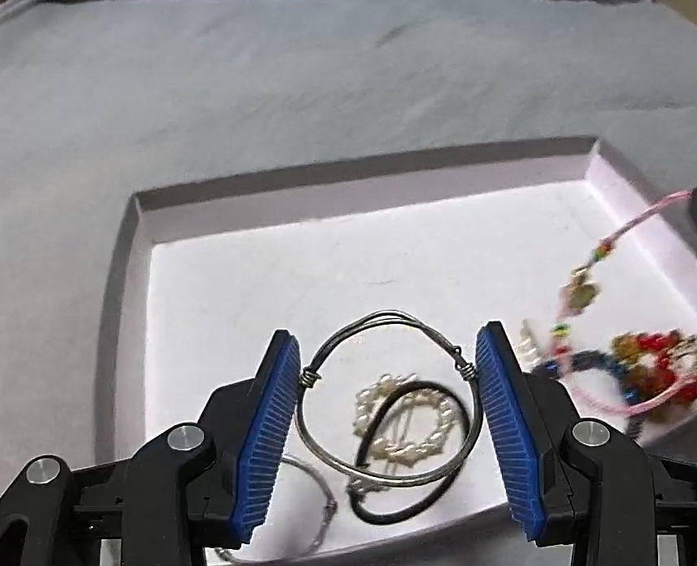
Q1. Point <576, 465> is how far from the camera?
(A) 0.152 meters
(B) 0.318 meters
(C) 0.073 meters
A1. (C)

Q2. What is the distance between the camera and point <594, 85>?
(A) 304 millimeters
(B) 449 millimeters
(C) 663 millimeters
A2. (B)

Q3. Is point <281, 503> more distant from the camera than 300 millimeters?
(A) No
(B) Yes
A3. (A)

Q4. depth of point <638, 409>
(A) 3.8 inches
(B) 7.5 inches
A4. (B)

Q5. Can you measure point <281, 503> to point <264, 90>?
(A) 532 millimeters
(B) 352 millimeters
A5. (B)

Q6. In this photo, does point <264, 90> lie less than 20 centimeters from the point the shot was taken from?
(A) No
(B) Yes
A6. (A)

